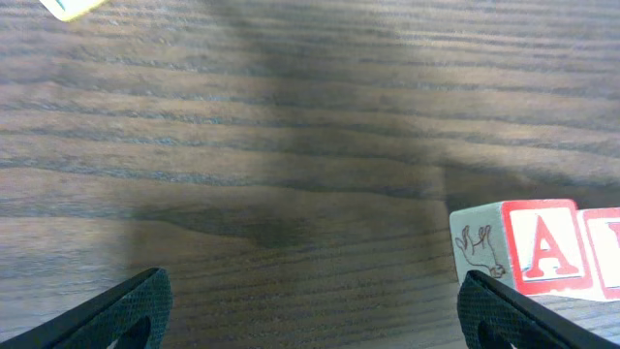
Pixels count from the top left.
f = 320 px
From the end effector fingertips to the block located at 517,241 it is 0.069 m.
